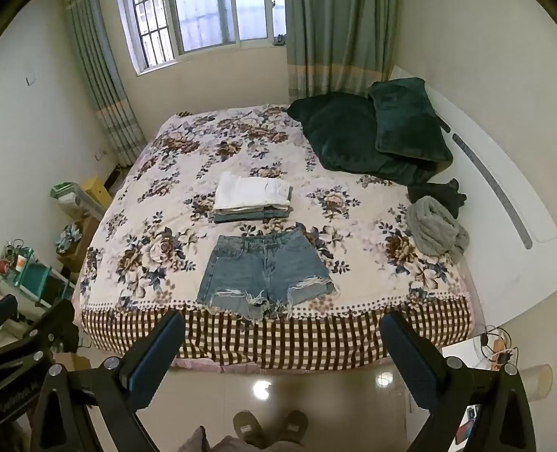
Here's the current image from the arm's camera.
Depth to pixel 85,295, please.
825 millimeters
Depth to pixel 325,410, please.
876 millimeters
Depth to pixel 251,45, please.
1589 millimeters
Depth to pixel 363,300, please.
760 millimeters
Depth to pixel 256,57, please.
1641 millimeters
Depth to pixel 369,293, please.
775 millimeters
Let me know the depth of pixel 82,221.
1496 millimeters
Give me the direct distance from pixel 369,293 to pixel 363,300.
38 millimeters
